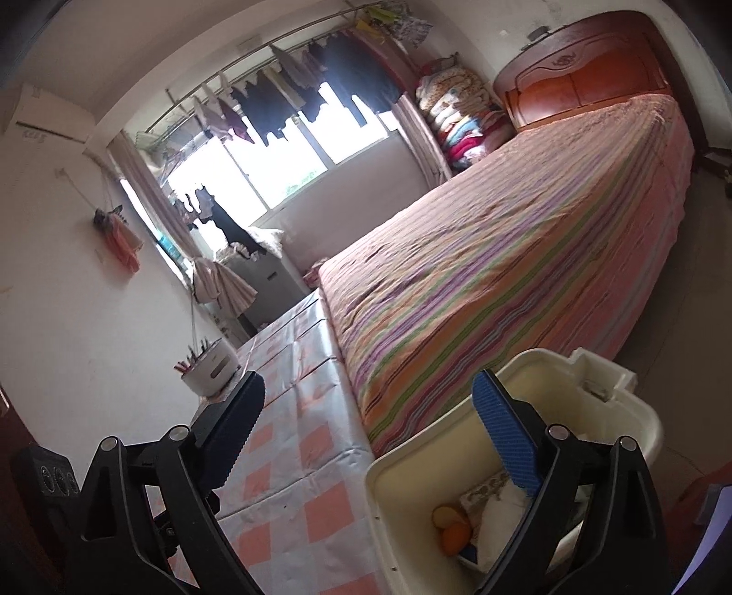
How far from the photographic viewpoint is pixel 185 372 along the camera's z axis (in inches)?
27.07

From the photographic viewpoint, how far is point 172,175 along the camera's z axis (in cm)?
213.3

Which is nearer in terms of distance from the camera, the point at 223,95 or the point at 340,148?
the point at 223,95

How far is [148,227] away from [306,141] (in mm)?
1814

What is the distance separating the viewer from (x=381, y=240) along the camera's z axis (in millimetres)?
1044

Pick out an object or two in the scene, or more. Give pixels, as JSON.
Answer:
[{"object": "orange peel", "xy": [451, 533]}, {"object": "pale plastic bag", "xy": [503, 513]}]

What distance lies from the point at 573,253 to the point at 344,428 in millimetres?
390

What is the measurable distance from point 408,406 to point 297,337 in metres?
0.450

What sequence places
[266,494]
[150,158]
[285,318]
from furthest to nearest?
[150,158] → [285,318] → [266,494]

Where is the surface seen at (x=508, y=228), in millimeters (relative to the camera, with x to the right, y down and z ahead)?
(238, -122, 427)

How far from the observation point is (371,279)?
0.688m

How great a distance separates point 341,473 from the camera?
21.6 cm

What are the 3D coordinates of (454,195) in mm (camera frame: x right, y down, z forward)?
(326, -392, 974)

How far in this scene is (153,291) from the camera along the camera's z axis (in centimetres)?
119.5

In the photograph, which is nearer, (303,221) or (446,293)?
(446,293)

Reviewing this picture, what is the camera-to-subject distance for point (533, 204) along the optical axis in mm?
448

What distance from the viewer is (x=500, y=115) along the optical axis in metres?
1.921

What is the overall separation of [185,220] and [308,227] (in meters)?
1.269
